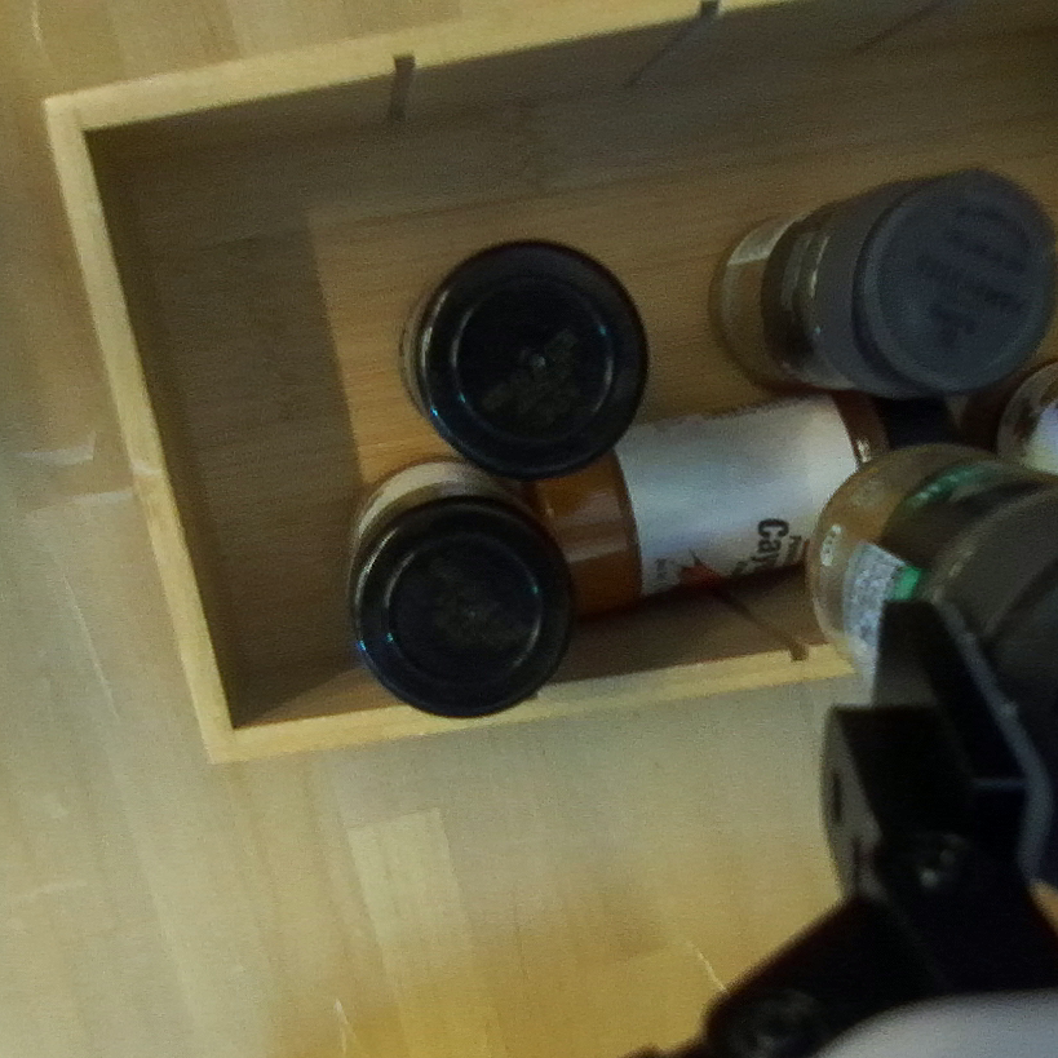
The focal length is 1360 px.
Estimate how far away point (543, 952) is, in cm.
41.1
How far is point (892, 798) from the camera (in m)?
0.144
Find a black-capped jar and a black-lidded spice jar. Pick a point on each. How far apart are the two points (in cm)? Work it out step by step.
Black-capped jar: pixel (880, 292), depth: about 26.1 cm
Black-lidded spice jar: pixel (527, 331), depth: about 25.4 cm
Offset in the image plane: about 6.8 cm
Depth offset = 26.1 - 25.4 = 0.7 cm
Total distance = sqrt(offset in the image plane^2 + depth offset^2) = sqrt(6.8^2 + 0.7^2) = 6.8 cm
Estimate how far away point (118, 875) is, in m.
0.381
